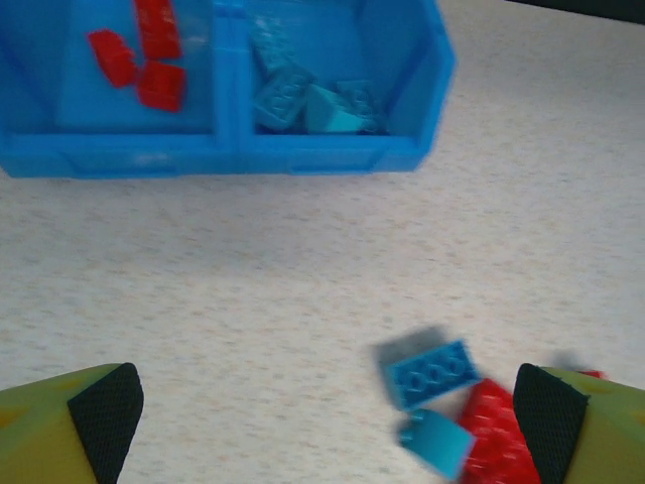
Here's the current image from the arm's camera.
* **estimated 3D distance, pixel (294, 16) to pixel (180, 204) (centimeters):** 24
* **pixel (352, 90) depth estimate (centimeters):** 36
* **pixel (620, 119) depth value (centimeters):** 45
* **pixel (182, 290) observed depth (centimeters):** 29
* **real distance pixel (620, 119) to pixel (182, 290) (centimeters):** 51
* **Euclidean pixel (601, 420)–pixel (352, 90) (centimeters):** 34
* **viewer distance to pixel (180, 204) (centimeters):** 31
